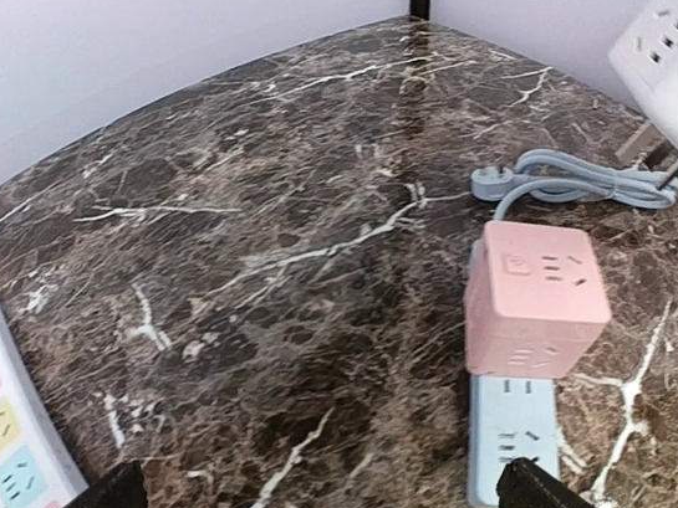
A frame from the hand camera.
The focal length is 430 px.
Question: From the camera's point of view, which is nearer: point 266,77 or point 520,352?
Answer: point 520,352

Question: From the camera's point of view, which is nearer: point 57,241 or point 643,385?
Answer: point 643,385

Question: From the camera's point of view, which is nearer: point 130,90 or point 453,507?
Answer: point 453,507

Question: How far is point 350,240 from me, looking through this camera in inches? Just the number.
Answer: 12.7

